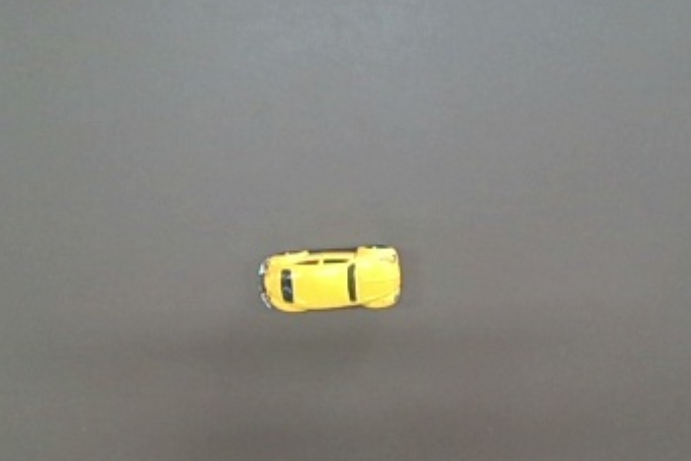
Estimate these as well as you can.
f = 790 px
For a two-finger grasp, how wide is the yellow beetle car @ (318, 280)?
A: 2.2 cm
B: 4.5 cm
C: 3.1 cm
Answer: B
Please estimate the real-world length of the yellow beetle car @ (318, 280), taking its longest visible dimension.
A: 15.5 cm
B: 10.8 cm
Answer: B
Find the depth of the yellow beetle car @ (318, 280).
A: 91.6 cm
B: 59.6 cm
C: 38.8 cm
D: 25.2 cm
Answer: B
